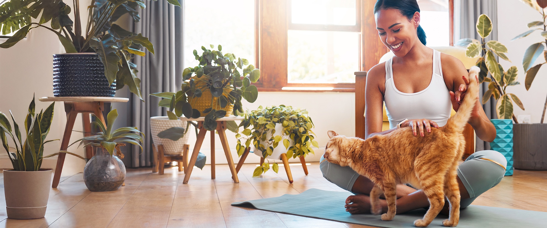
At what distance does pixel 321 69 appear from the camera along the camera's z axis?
3.63 meters

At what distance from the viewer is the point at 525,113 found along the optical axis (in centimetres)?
362

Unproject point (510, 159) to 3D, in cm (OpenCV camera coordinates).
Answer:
(171, 33, 270)

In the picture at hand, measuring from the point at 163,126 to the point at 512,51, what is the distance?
10.9ft

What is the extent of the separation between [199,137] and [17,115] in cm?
147

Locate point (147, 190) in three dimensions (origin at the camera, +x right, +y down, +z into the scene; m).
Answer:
(-0.70, 0.43, 2.07)

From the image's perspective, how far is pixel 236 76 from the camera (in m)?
2.35

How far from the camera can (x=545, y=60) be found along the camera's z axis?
286 centimetres

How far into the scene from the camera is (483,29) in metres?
2.93

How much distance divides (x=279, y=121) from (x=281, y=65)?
3.95ft

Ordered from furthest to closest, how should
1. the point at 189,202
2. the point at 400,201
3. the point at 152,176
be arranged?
1. the point at 152,176
2. the point at 189,202
3. the point at 400,201

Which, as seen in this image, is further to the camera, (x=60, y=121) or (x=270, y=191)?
(x=60, y=121)

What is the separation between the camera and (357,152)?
128cm

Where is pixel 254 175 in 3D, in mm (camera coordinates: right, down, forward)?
(-123, 397, 2416)

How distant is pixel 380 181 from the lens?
123 cm

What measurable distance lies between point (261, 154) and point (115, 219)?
1163 millimetres

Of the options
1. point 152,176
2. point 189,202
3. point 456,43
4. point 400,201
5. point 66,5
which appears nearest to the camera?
point 400,201

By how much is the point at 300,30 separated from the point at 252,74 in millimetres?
1347

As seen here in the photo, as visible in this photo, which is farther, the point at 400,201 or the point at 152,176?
the point at 152,176

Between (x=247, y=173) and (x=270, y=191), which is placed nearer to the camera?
(x=270, y=191)

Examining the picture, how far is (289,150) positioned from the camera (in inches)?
93.8

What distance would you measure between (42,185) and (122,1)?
1.12m

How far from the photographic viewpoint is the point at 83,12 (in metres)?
2.82
